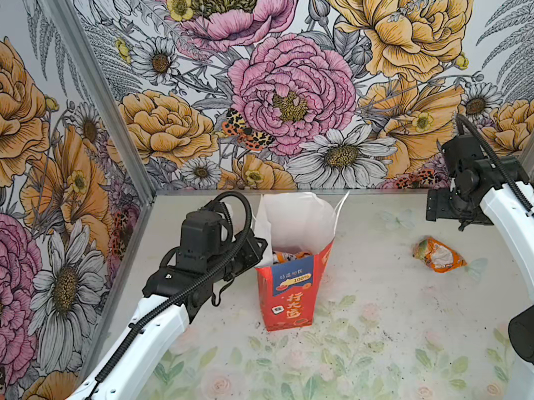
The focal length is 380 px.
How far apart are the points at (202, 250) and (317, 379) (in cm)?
44.8
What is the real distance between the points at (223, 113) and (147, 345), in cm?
74.3
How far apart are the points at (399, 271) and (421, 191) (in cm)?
36.8
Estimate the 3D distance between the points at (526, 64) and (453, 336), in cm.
70.4
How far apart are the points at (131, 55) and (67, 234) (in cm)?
45.5
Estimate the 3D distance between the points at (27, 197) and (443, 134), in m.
1.023
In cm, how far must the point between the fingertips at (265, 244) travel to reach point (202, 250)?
21.7
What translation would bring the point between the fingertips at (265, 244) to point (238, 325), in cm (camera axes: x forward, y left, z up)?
14.7, 8.5, -20.7
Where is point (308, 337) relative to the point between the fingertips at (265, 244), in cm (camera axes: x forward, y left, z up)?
12.4, -8.9, -23.2
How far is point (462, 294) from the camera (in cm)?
102.3
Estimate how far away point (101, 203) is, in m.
1.026
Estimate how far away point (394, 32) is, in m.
0.899
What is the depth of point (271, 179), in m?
1.244
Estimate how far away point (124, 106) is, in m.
1.036
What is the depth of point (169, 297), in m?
0.533
